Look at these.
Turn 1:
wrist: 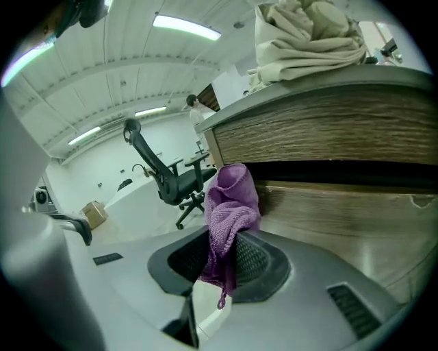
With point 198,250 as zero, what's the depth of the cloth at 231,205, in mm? ~31 mm
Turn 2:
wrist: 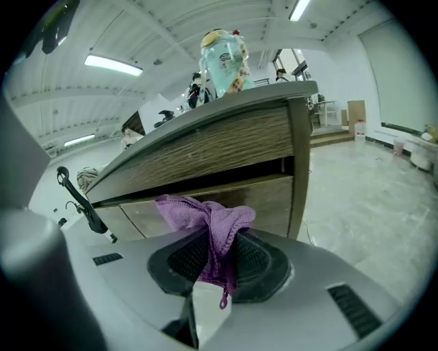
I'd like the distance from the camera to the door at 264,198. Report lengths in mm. ~116 mm
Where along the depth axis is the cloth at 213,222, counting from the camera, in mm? ~100 mm
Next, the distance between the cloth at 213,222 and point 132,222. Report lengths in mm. ~277 mm
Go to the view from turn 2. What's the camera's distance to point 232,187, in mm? ~118 mm
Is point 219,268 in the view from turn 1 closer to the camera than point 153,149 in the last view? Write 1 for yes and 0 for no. 1
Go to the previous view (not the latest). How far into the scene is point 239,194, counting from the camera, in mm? ~113 mm
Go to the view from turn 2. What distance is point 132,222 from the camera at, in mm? ~221 mm
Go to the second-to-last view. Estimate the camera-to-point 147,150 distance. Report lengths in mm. ~648 mm
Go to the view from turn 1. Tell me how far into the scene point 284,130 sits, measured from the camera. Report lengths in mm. ~77 mm
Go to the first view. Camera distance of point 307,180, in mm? ~87 mm
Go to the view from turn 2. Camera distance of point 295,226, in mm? ~127 mm
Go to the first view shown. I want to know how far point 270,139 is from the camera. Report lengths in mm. ~89 mm
